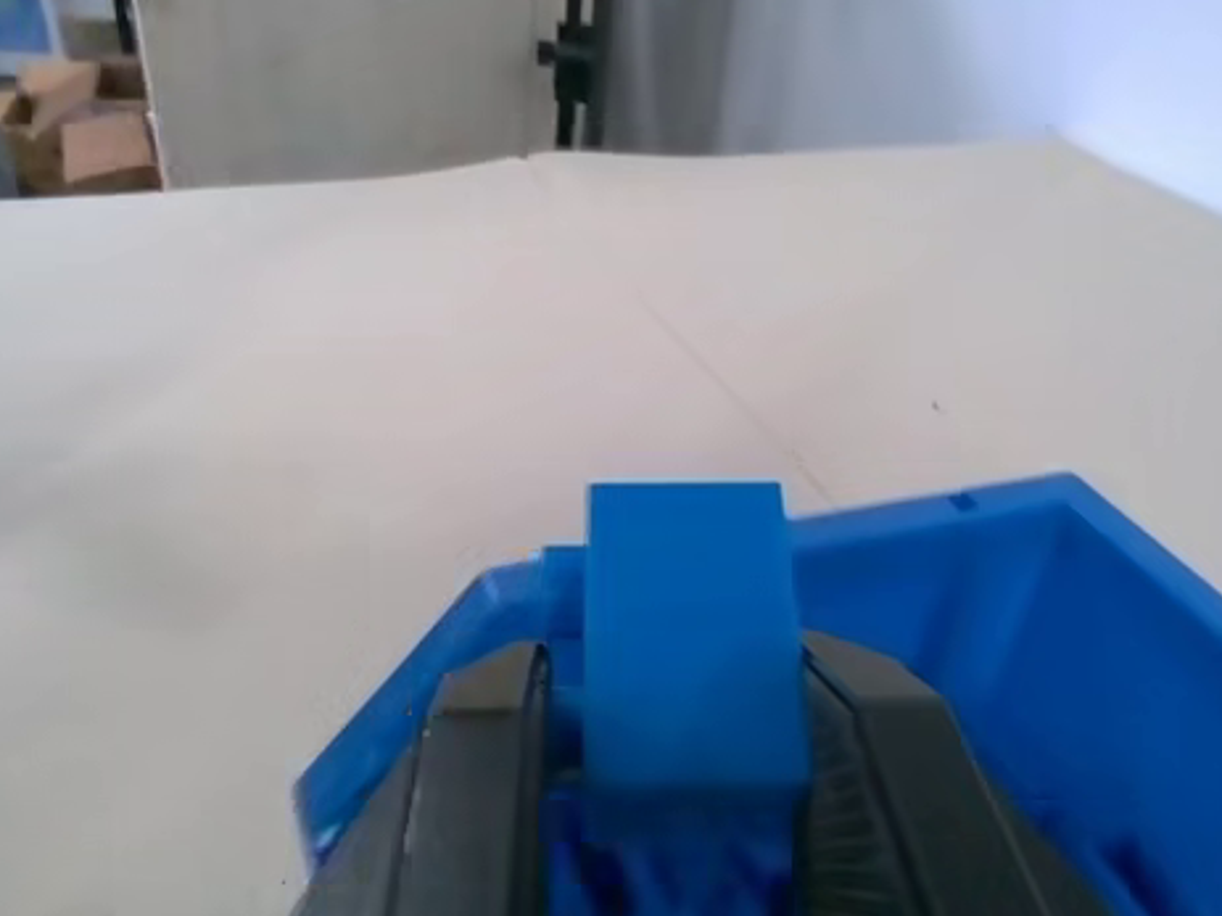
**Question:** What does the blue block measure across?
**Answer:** ~0.7 inches

